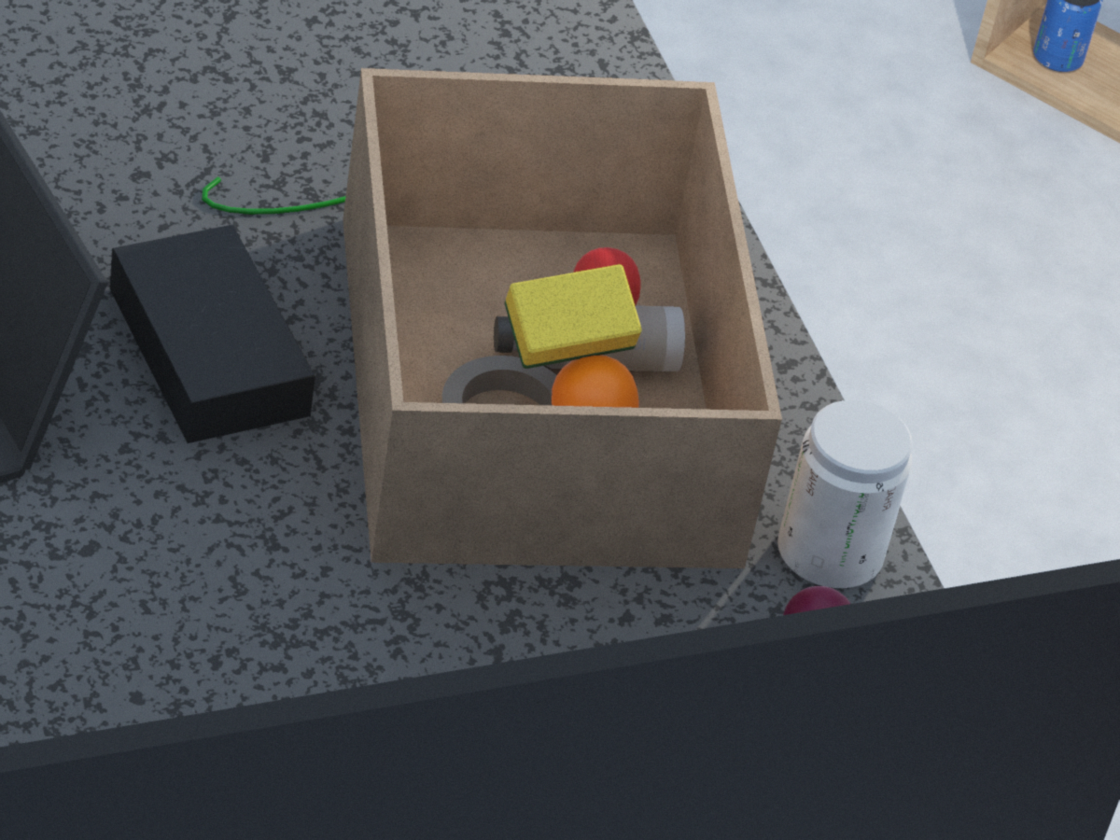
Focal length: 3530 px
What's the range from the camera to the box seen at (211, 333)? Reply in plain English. The estimated depth of the box seen at (211, 333) from the camera is 287 centimeters.
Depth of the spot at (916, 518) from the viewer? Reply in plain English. The estimated depth of the spot at (916, 518) from the camera is 403 centimeters.
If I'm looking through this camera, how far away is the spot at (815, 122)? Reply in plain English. Judging by eye, the spot at (815, 122) is 451 centimeters from the camera.
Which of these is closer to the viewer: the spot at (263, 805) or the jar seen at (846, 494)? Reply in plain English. Between the spot at (263, 805) and the jar seen at (846, 494), the one more in the foreground is the spot at (263, 805).
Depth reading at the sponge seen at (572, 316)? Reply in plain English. From where the picture was taken, the sponge seen at (572, 316) is about 282 centimeters away.
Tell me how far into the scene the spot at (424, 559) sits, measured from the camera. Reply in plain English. Relative to the camera, the spot at (424, 559) sits at a depth of 278 centimeters.
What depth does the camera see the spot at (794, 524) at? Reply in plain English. The spot at (794, 524) appears at a camera distance of 280 centimeters.
